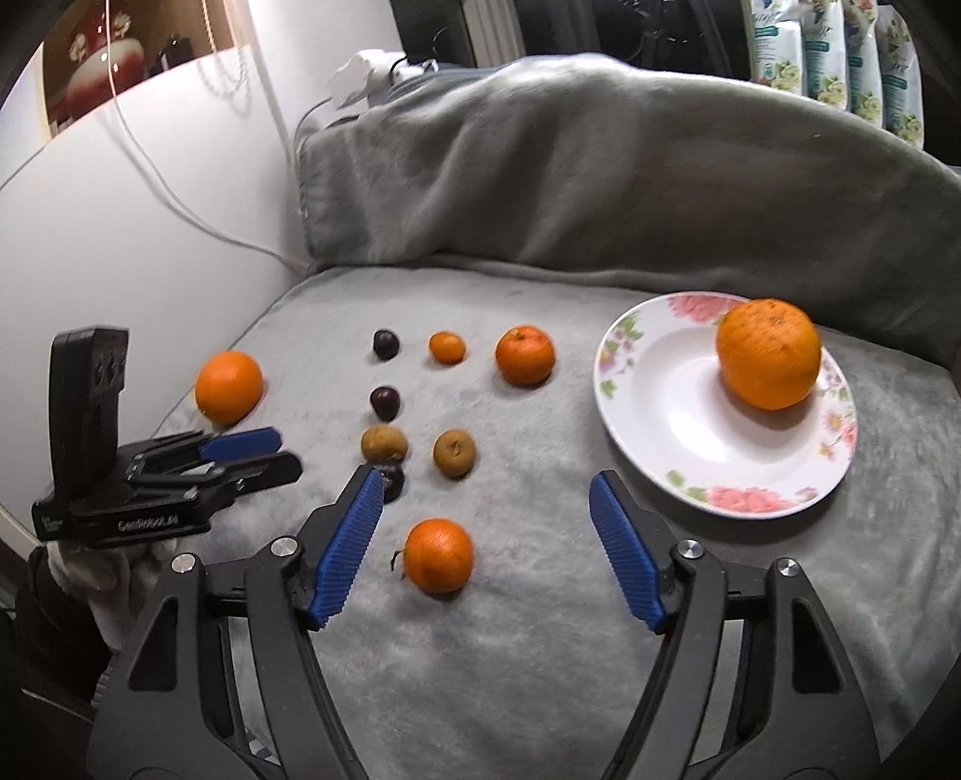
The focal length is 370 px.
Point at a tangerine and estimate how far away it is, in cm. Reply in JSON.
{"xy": [525, 356], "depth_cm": 24.1}
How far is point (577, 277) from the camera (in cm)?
34.1
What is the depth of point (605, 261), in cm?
32.3
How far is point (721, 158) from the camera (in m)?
0.199
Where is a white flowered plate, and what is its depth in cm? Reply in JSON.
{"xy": [732, 459], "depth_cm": 17.5}
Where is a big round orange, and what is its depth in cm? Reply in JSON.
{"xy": [769, 345], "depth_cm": 16.1}
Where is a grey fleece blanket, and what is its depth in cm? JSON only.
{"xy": [592, 166], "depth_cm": 25.7}
